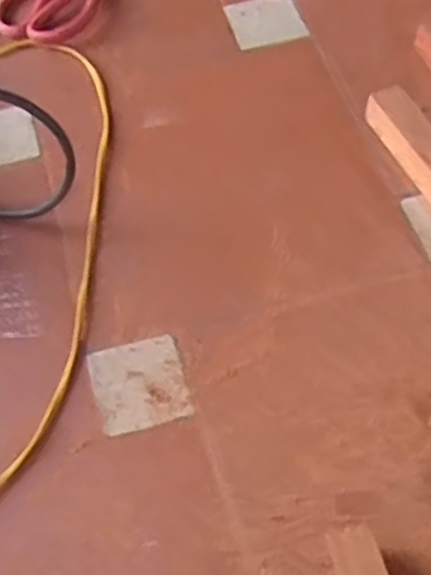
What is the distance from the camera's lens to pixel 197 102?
780 mm

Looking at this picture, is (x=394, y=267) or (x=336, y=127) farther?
(x=336, y=127)

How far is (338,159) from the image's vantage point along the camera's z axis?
738mm

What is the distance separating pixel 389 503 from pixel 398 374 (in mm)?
108

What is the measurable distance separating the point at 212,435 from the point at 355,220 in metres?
0.246

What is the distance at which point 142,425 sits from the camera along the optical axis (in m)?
0.606

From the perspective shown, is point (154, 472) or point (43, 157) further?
point (43, 157)

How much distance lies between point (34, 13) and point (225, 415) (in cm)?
51.1

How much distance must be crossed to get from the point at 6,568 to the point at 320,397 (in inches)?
10.68

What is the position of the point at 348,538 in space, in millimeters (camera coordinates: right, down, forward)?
(90, 171, 521)

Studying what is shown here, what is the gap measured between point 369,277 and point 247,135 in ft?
0.614

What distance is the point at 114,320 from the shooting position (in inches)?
25.89

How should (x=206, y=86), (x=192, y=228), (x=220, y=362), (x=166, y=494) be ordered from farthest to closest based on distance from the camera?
(x=206, y=86), (x=192, y=228), (x=220, y=362), (x=166, y=494)

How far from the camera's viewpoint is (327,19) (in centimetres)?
85.7

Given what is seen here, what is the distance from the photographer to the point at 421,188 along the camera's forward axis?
0.720 meters

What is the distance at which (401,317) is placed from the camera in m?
0.656

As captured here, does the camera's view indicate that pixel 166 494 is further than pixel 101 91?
No

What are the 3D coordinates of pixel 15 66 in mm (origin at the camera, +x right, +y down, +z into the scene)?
(-212, -235, 816)

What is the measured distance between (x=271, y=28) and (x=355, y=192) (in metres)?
0.240

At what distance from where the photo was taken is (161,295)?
667 millimetres

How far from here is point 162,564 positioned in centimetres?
55.2

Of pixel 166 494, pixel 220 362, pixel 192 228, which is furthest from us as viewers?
pixel 192 228

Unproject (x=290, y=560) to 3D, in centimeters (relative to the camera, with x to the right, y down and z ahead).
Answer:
(5.4, 19.7, 55.0)
